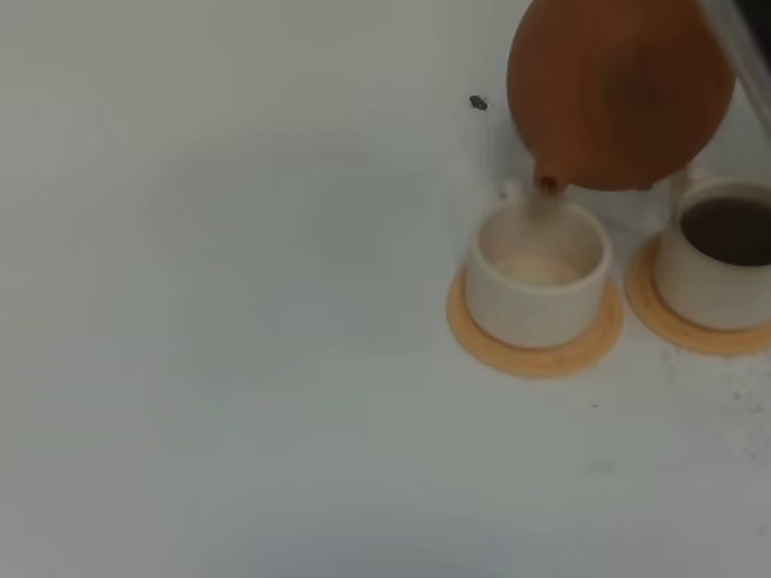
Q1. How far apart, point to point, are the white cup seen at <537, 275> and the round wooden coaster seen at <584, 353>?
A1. ~4.3 centimeters

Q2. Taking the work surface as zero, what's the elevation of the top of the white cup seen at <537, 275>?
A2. ~4.2 centimeters

